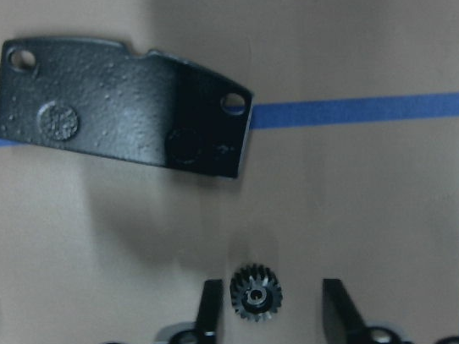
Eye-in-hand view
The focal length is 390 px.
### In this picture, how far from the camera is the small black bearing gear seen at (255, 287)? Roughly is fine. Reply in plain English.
The small black bearing gear seen at (255, 287) sits about 7 in away.

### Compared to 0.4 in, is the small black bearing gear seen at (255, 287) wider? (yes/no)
yes

